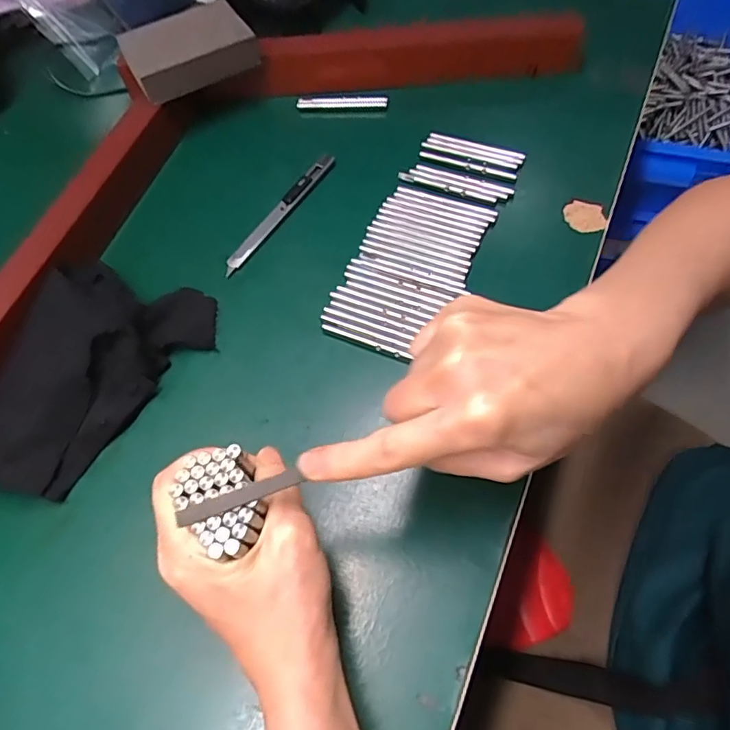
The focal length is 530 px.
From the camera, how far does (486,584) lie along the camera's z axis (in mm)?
267

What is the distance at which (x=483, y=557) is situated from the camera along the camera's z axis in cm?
27.2

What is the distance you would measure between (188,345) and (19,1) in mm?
399

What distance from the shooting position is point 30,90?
0.521 m

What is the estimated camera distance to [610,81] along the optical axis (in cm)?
46.4

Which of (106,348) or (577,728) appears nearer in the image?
(106,348)

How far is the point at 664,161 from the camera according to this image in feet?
2.021

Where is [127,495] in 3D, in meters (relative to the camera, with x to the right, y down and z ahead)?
(-0.140, 0.077, 0.311)

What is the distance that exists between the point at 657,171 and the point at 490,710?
610mm

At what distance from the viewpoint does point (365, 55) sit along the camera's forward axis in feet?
1.451

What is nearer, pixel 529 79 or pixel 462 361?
pixel 462 361

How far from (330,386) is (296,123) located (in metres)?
0.269

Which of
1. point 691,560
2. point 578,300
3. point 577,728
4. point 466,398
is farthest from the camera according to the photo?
point 577,728

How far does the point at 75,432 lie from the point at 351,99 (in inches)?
13.65

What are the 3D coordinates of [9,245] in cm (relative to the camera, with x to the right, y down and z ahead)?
(-41.2, -13.8, 61.1)

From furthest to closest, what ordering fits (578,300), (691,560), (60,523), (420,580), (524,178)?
(524,178), (691,560), (60,523), (420,580), (578,300)

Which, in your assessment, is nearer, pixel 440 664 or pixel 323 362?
pixel 440 664

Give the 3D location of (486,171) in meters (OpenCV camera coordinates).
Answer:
(0.095, -0.151, 0.411)

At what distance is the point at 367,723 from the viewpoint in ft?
0.796

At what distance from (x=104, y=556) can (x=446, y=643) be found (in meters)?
0.192

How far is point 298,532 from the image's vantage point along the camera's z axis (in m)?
0.224

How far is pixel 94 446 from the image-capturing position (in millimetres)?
310

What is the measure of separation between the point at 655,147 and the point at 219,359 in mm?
554
